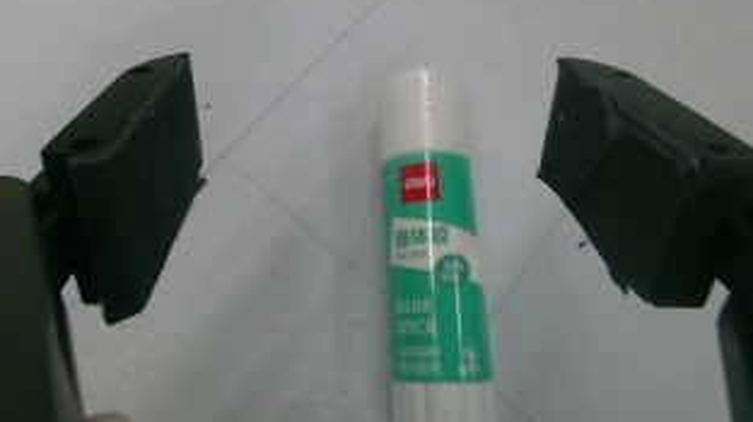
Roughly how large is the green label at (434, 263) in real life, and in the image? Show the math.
Physical size ≈ 5.5 cm
Opposite edges: (427, 152), (443, 381)
Size in pixels = sqrt((443 - 427)^2 + (381 - 152)^2) = 230 px
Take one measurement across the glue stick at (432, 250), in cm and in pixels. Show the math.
Physical size ≈ 2.3 cm
Opposite edges: (387, 253), (479, 248)
Size in pixels = sqrt((479 - 387)^2 + (253 - 248)^2) = 92 px
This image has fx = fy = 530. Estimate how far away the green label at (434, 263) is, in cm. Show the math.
Depth = focal length * physical size / size in pixels = 530 * 5.5 / 230 = 12.7 cm
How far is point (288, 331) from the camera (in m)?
0.146
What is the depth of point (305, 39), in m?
0.182
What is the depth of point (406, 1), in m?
0.188
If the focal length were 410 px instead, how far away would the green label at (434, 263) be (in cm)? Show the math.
Depth = focal length * physical size / size in pixels = 410 * 5.5 / 230 = 9.8 cm
